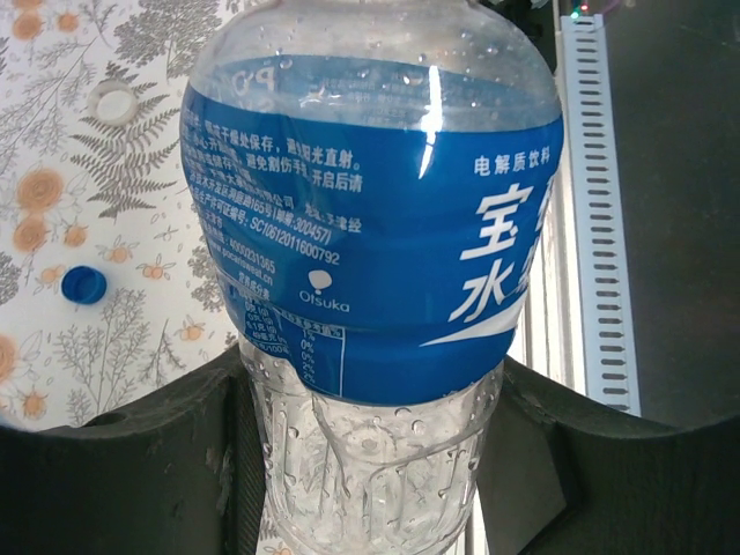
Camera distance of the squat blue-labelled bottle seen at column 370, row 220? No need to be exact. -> 0.06 metres
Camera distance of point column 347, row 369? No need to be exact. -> 0.07 metres
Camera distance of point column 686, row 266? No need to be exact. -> 0.37 metres
